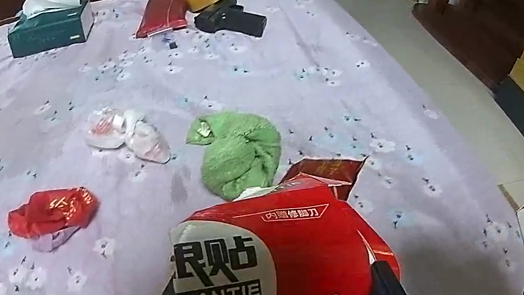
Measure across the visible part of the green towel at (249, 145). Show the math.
Actual size ≈ 6.8 cm
Edge pixels: (202, 163), (279, 135)
Apparent size = √((279 - 202)² + (163 - 135)²) = 82 px
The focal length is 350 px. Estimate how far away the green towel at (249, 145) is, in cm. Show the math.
Depth = focal length × actual size / apparent size = 350 × 6.8 / 82 = 29.0 cm
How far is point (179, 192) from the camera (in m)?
0.304
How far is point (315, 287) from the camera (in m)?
0.104
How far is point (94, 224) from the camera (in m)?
0.271
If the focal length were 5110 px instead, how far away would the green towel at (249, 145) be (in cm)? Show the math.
Depth = focal length × actual size / apparent size = 5110 × 6.8 / 82 = 423.8 cm
